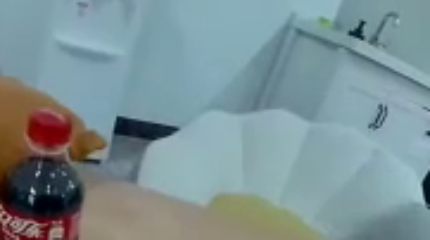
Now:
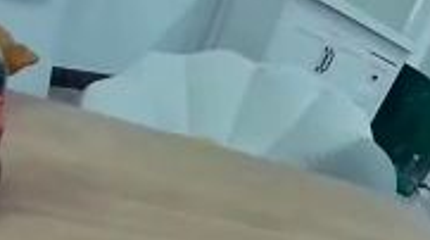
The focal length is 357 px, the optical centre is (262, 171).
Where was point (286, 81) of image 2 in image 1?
[338, 142]
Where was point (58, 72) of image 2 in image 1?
[122, 122]
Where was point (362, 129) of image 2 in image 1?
[413, 192]
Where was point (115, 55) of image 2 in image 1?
[176, 110]
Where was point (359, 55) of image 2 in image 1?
[413, 111]
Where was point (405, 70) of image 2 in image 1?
out of view
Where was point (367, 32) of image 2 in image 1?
[420, 88]
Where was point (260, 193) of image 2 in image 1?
out of view
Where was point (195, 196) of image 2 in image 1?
out of view
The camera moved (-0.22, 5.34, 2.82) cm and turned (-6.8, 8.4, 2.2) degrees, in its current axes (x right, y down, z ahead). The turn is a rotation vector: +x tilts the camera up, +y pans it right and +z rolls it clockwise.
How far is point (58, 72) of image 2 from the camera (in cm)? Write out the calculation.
Same point in image 1: (122, 122)
Lens distortion: too large to triangulate
Estimated depth ≈ 139.5 cm
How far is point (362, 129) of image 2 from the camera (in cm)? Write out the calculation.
Same point in image 1: (413, 192)
Lens distortion: too large to triangulate
Estimated depth ≈ 109.0 cm
